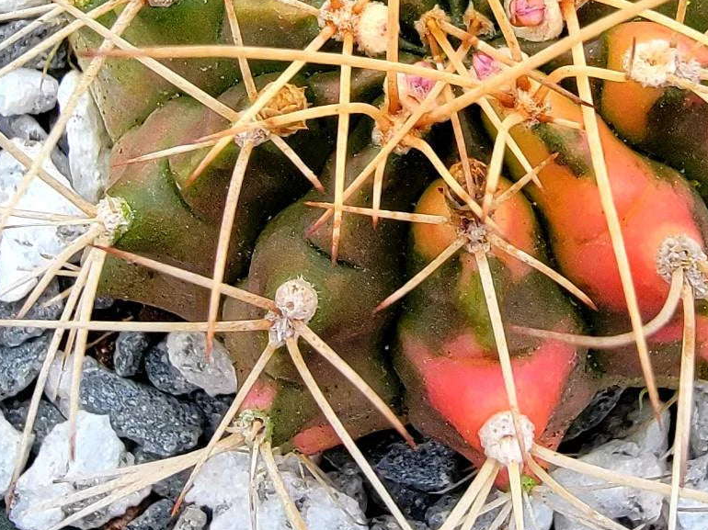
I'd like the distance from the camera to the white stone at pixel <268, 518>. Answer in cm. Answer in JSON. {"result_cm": 15}
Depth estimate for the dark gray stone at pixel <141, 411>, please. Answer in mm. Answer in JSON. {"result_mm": 155}
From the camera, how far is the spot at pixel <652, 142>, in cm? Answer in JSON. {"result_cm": 12}
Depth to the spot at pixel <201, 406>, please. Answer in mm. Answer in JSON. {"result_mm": 158}
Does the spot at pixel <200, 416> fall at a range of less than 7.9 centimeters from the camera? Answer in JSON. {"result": false}
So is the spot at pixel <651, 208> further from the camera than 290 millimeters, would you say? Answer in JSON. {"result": false}
